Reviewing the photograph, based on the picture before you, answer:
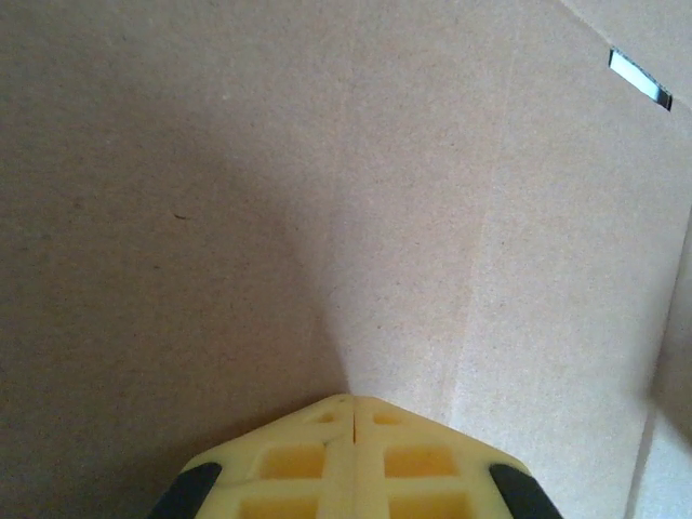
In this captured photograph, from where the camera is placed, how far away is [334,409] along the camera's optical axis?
8.3 centimetres

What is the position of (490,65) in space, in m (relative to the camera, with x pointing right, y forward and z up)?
(0.037, 0.108, 0.050)

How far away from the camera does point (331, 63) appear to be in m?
0.080

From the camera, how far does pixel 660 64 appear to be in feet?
0.552

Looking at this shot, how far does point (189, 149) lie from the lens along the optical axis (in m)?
0.068

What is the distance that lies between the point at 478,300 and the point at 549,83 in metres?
0.067

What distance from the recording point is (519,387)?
0.142m

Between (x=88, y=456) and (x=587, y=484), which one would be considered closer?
(x=88, y=456)

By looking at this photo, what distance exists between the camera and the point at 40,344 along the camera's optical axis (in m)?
0.061

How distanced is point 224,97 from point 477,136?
6.7cm

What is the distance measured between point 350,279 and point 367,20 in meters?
0.052

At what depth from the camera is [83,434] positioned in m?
0.065

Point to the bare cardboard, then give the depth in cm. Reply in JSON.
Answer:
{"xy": [323, 162], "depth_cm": 8.3}

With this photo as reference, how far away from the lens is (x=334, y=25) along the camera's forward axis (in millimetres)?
79

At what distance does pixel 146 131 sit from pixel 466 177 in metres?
0.076

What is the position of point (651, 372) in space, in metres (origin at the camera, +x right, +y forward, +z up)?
(0.161, 0.221, -0.058)

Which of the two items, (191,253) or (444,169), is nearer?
(191,253)

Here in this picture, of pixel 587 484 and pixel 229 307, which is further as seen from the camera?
pixel 587 484
